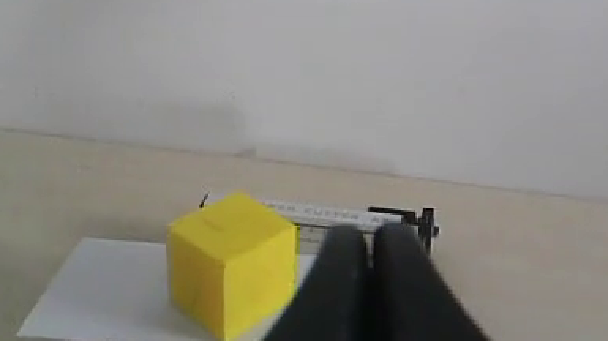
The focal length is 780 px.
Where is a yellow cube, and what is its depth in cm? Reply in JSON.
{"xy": [229, 250], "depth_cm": 48.8}
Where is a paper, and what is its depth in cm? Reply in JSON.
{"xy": [108, 297], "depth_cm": 53.5}
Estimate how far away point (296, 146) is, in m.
0.781
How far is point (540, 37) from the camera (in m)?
0.698
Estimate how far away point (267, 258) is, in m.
0.502
